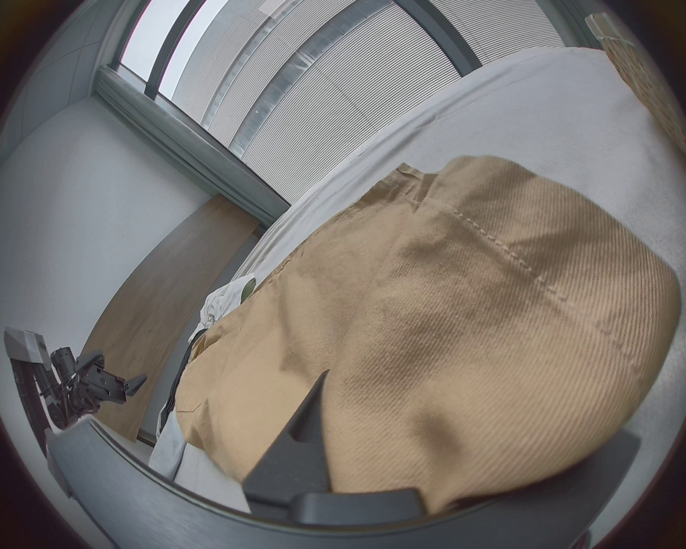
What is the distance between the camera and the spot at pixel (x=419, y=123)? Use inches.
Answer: 10.2 inches, roughly.
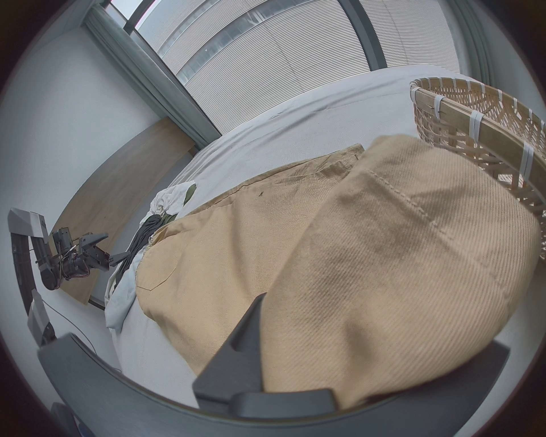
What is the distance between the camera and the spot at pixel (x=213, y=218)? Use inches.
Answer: 10.2 inches, roughly.
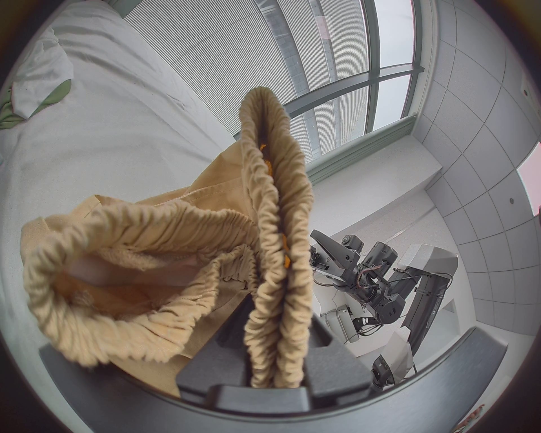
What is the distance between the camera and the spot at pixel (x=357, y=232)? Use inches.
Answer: 74.5 inches, roughly.
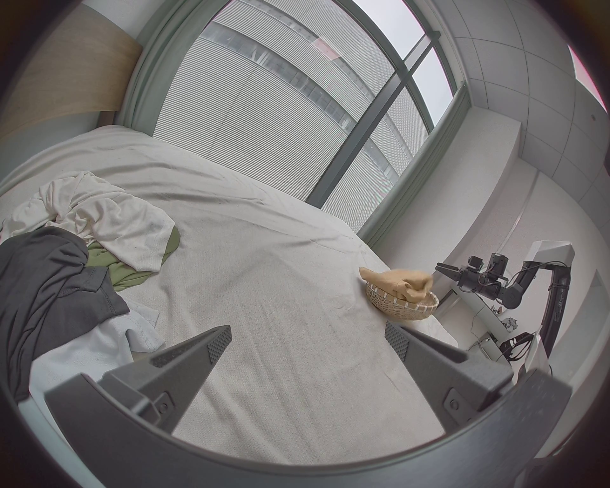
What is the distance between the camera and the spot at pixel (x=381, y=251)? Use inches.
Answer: 78.9 inches, roughly.
